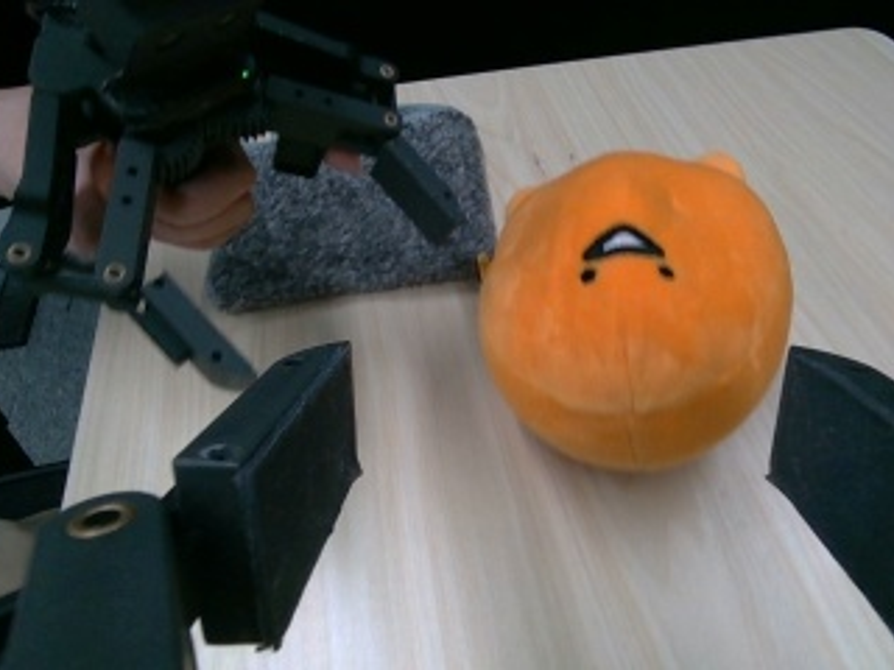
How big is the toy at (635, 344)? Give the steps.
Real size ~ 12.1 cm
Endpoints: (635, 152), (635, 470)
Size in pixels = 470 - 152 = 318 px
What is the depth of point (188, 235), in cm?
23.5
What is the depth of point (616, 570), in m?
0.242
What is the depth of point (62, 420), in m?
1.038
